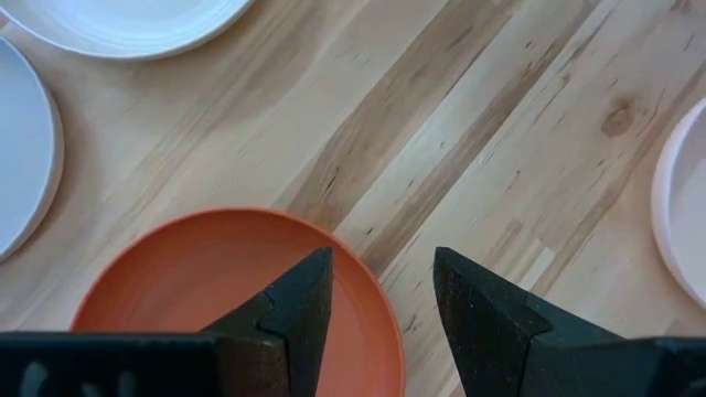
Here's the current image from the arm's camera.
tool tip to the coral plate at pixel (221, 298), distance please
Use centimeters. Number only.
16.7
